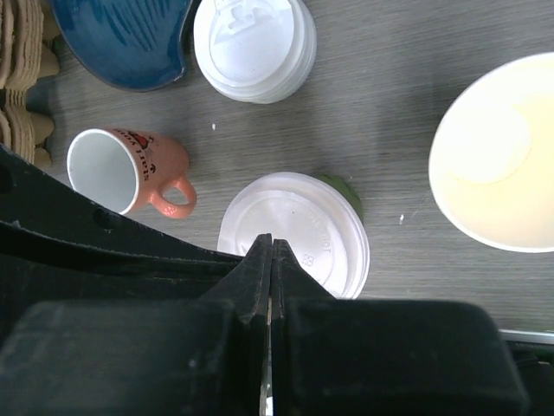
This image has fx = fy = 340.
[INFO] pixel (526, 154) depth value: 23.9 centimeters
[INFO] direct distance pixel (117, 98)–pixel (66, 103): 7.0 centimeters
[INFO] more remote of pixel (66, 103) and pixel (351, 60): pixel (66, 103)
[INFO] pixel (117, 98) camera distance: 34.1 centimeters
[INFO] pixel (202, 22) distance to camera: 25.0 centimeters
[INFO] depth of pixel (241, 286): 9.1 centimeters
